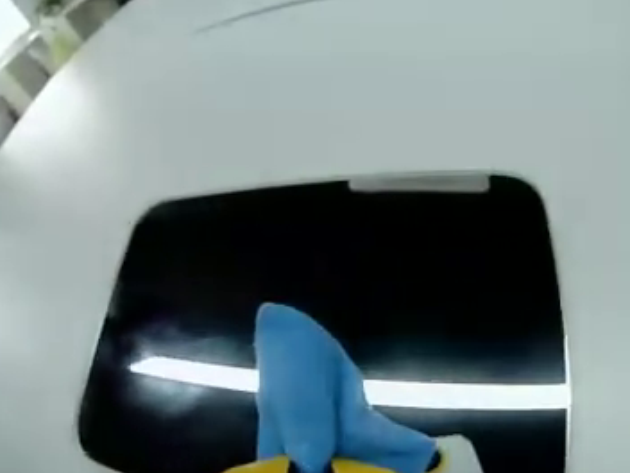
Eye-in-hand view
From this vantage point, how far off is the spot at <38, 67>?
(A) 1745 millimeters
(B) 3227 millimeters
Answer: (B)
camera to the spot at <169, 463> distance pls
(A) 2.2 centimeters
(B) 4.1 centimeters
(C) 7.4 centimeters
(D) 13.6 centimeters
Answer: (D)
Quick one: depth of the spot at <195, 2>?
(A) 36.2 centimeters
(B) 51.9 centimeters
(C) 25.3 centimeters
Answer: (B)
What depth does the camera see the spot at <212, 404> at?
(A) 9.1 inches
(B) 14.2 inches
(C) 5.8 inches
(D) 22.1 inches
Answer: (C)
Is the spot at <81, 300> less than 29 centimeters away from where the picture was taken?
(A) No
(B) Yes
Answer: (B)
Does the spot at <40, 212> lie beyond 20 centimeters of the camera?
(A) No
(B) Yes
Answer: (B)
